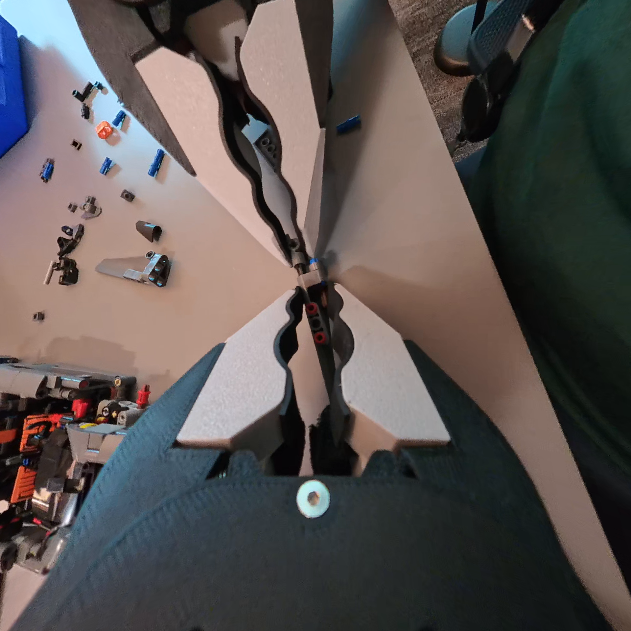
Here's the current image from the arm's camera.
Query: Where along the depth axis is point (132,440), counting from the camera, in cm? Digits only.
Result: 6.3
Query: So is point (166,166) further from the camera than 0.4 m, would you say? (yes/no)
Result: No
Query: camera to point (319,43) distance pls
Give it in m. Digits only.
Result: 0.100
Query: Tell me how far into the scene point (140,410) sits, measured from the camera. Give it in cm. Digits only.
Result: 17.6
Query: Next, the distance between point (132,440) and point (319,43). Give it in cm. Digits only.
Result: 14.5
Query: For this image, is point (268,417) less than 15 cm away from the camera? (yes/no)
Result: Yes
